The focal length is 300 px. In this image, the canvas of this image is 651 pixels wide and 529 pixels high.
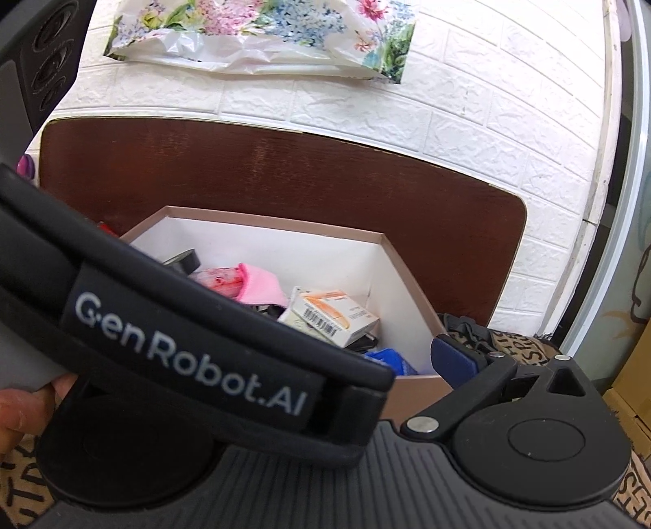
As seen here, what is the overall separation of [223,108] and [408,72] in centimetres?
26.8

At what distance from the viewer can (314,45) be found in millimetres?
323

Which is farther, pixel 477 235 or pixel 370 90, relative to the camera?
pixel 477 235

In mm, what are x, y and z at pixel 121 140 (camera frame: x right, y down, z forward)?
(-316, -185, 347)

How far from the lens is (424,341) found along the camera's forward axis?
0.24m

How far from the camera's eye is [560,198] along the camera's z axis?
1.487 ft

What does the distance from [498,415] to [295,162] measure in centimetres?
37.2

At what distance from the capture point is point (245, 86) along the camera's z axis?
0.36 metres

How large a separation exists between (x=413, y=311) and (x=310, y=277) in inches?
7.19

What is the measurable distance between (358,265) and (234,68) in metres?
0.32

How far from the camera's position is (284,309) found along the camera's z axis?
12.08 inches

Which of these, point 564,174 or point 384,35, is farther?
point 564,174

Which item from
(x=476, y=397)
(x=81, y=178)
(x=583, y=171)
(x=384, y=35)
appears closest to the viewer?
(x=476, y=397)

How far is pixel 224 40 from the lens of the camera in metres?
0.31

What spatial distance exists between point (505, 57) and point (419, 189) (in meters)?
0.30

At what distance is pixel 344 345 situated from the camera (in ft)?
0.92

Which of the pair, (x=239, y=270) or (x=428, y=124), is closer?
(x=239, y=270)

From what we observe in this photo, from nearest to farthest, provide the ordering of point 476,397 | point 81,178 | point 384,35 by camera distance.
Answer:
point 476,397 < point 384,35 < point 81,178

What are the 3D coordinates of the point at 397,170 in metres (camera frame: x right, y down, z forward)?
(0.086, -0.124, 0.386)

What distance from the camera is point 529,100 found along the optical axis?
38.5 cm

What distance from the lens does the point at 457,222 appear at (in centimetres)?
41.3

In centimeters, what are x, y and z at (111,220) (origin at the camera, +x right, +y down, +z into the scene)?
(-35.0, -6.8, 38.8)

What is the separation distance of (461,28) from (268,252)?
46.0cm
